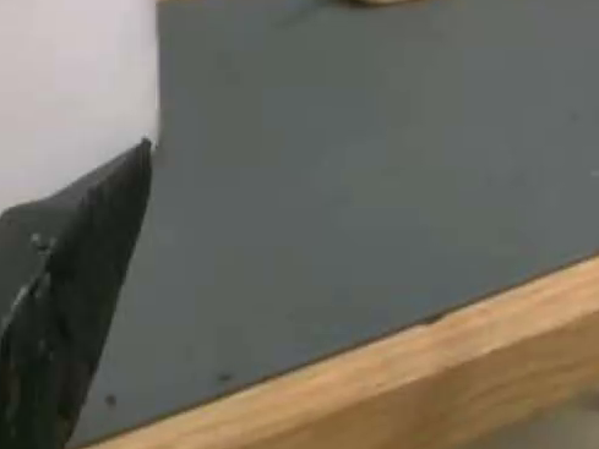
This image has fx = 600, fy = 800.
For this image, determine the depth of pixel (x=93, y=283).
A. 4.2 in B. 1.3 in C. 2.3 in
A.
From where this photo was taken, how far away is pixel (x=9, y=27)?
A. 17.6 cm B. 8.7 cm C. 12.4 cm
A.
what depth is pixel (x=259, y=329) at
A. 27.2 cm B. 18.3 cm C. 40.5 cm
B.
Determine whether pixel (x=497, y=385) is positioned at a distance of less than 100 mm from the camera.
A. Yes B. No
B.
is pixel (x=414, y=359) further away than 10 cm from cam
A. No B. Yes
B.
